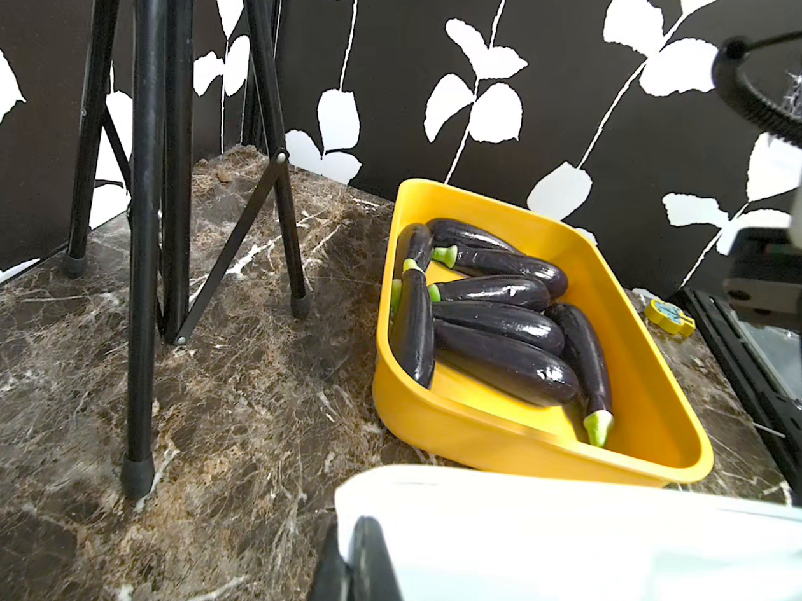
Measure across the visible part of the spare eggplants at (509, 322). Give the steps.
Actual size ≈ 12.0 cm
Endpoints: (442, 302), (565, 339)
Apparent size = √((565 − 442)² + (339 − 302)²) = 128 px
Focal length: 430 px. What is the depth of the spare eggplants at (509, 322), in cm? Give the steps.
Distance from the camera = focal length × actual size ÷ apparent size = 430 × 12.0 ÷ 128 = 40.3 cm
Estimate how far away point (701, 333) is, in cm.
57.5
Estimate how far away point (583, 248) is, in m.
0.512
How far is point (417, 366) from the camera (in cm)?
33.8
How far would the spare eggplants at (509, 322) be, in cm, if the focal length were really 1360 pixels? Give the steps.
Distance from the camera = focal length × actual size ÷ apparent size = 1360 × 12.0 ÷ 128 = 127.5 cm
